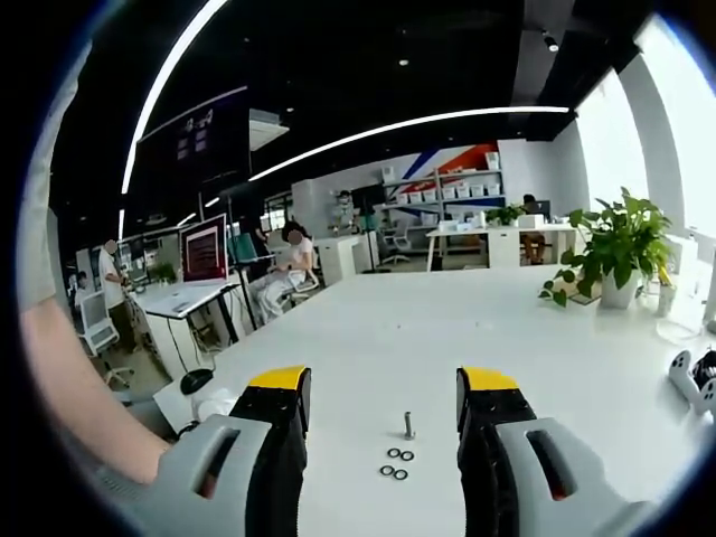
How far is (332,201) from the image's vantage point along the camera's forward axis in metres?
6.199

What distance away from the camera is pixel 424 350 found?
1.667ft

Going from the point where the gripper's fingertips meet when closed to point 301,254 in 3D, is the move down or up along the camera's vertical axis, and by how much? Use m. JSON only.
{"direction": "up", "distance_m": 0.179}

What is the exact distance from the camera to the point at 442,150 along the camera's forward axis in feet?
17.791

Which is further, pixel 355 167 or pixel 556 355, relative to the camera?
pixel 355 167

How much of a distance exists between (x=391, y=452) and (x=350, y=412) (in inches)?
4.45

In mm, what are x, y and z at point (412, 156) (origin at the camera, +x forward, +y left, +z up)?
(5704, -934, 2862)

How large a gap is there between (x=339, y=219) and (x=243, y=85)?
5.375 meters

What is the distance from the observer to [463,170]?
5.325 meters

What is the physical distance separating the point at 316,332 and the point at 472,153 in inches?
236.81

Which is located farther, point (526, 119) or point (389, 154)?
point (389, 154)

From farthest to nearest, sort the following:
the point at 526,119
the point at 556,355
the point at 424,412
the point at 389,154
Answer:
the point at 389,154 > the point at 526,119 > the point at 556,355 > the point at 424,412

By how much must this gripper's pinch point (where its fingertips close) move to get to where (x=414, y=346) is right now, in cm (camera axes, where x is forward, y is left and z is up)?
(40.9, -7.9, -13.8)

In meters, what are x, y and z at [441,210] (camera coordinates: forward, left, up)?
(5.725, -1.634, 1.370)

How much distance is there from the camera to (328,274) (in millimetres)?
4479

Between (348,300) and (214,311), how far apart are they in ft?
6.997

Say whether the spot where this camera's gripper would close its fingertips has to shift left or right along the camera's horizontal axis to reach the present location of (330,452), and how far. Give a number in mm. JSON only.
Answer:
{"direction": "left", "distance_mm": 77}

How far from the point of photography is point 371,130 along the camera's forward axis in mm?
3901

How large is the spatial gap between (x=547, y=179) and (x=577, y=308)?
5.803 metres

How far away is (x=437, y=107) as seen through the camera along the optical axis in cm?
355.9

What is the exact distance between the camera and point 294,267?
2689 millimetres

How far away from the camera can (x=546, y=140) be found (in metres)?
4.109

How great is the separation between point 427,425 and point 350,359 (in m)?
0.259

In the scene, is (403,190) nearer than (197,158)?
No

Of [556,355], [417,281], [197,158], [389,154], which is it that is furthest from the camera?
[389,154]

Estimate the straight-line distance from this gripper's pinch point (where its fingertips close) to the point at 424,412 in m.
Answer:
0.273

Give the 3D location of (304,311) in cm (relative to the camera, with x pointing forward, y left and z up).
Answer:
(85.9, 27.3, -17.7)
